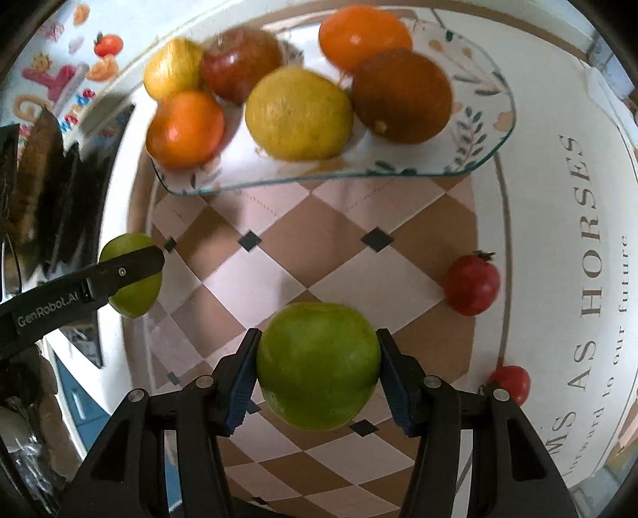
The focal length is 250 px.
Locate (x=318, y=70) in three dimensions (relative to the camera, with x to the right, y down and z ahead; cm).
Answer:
(0.1, -15.5, 14.3)

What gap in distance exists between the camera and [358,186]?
0.463 ft

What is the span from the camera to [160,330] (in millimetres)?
184

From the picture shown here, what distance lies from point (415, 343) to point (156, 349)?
21.7cm

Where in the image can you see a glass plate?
[491,132]

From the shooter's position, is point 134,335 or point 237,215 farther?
point 134,335

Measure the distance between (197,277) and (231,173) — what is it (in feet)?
0.267

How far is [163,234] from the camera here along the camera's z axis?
0.612ft

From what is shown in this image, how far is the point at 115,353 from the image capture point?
212 millimetres

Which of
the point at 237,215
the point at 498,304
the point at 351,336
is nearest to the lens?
the point at 351,336

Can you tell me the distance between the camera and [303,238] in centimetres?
15.0

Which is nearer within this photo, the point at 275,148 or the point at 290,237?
the point at 275,148

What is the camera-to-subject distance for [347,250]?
14.2 cm

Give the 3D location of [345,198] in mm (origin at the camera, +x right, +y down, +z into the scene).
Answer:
(17, -43, 143)

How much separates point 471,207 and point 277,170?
118 millimetres

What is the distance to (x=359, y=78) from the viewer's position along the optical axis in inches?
3.46

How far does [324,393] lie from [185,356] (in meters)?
0.148

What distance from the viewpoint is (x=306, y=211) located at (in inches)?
5.89

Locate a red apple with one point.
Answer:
(239,64)
